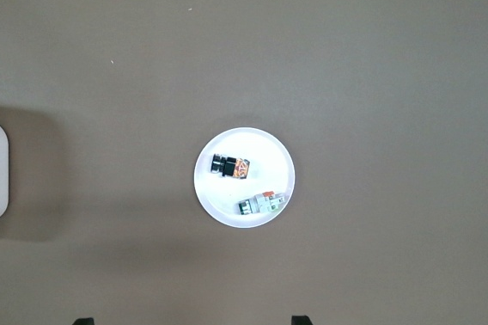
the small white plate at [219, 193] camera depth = 24.8 inches.
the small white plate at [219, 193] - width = 7.3 inches.
